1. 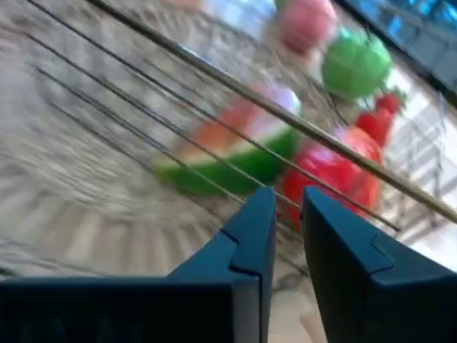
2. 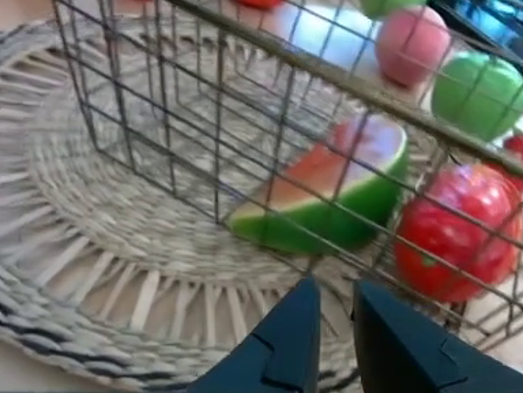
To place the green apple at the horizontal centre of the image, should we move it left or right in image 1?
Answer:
Left.
